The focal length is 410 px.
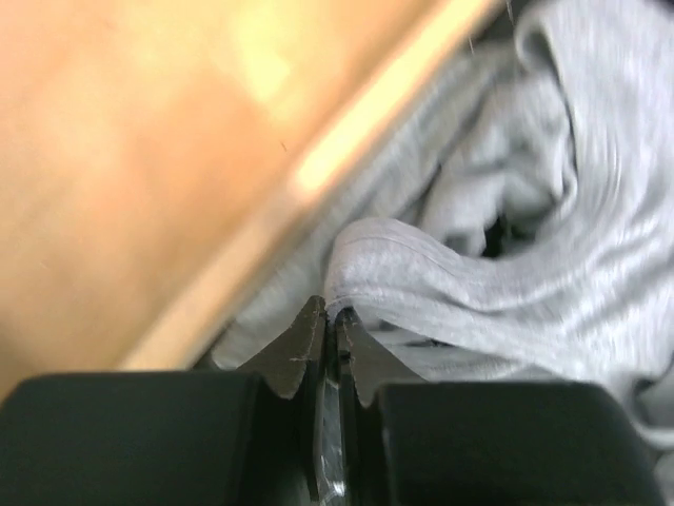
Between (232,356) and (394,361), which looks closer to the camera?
(394,361)

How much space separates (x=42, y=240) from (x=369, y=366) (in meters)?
0.196

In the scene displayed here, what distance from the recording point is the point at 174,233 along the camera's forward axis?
206 millimetres

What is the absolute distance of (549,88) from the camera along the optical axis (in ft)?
0.527

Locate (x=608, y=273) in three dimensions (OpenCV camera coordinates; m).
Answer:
(0.114, 0.007, 0.173)

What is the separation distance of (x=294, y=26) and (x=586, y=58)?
14.0 centimetres

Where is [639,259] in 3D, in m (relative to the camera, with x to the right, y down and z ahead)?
(0.128, 0.001, 0.173)

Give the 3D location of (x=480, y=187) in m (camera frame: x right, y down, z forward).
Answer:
(0.064, -0.032, 0.185)

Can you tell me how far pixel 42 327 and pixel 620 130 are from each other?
0.279 metres

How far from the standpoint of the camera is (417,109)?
20.2 centimetres

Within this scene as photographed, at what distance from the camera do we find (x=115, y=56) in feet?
0.687

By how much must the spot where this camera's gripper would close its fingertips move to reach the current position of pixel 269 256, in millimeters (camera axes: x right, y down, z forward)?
(-26, -19, 17)

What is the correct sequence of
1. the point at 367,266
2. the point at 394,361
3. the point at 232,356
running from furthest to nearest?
the point at 232,356, the point at 367,266, the point at 394,361

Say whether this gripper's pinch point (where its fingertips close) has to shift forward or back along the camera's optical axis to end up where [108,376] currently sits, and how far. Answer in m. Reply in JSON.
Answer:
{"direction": "back", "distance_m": 0.115}

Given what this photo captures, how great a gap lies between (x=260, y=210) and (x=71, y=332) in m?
0.122

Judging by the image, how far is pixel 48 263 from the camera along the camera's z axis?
0.663 ft

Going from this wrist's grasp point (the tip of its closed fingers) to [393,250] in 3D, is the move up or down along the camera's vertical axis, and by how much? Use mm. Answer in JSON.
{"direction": "up", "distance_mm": 22}

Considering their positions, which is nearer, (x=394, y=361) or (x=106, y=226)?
(x=394, y=361)

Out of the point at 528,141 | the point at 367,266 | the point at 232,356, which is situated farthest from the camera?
the point at 232,356

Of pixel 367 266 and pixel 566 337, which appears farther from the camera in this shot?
pixel 566 337

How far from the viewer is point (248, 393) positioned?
1.30 inches

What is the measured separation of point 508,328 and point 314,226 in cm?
9.9

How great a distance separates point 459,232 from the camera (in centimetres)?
18.8

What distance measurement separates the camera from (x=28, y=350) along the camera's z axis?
0.654ft

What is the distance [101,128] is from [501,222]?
0.674 feet

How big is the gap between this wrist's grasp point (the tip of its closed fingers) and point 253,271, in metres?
0.038

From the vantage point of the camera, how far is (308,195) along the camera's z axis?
0.165m
